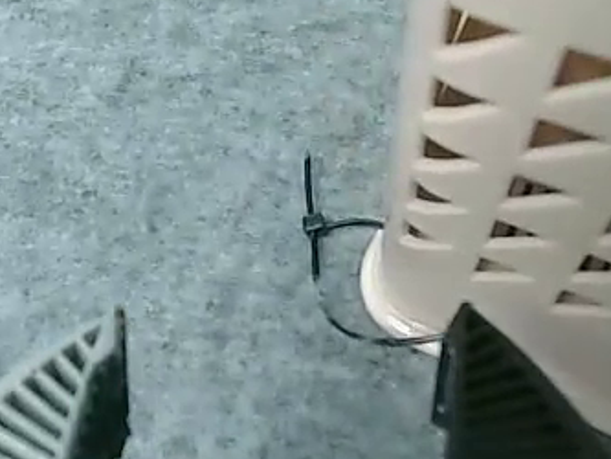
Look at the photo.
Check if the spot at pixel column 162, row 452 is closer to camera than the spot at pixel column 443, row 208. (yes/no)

No.

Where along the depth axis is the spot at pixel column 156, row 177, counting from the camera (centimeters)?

~22.9 centimeters.

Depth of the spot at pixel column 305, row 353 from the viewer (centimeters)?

~20.8 centimeters.

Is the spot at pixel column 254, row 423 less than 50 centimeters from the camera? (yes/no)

Yes.

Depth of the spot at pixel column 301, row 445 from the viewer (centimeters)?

~19.8 centimeters.

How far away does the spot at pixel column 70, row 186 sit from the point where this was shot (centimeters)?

~22.8 centimeters.

